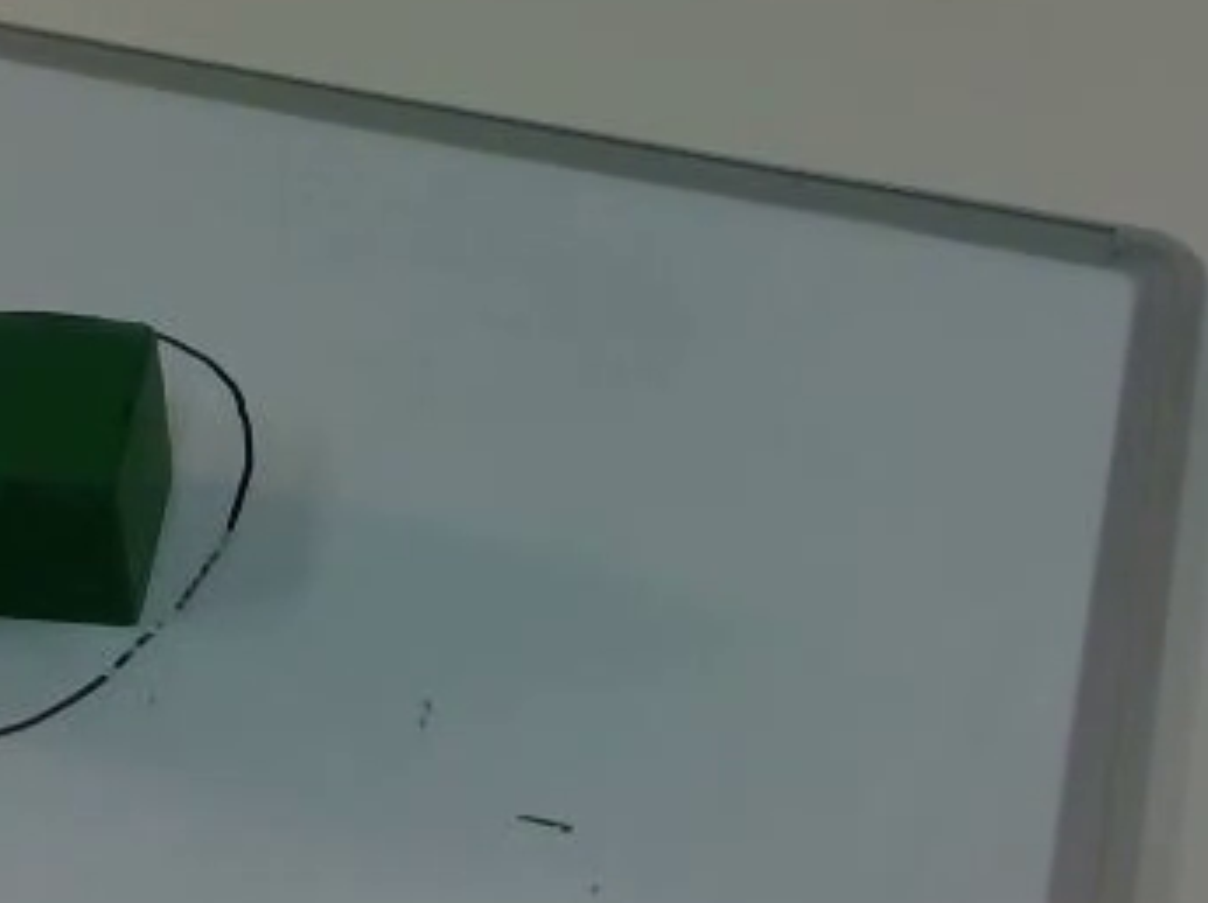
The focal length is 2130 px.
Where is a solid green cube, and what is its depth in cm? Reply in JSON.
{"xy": [33, 453], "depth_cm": 45.5}
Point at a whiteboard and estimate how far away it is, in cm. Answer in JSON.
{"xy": [709, 516], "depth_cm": 50.7}
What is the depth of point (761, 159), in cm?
60.2
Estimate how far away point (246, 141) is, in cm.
60.3
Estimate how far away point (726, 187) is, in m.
0.588
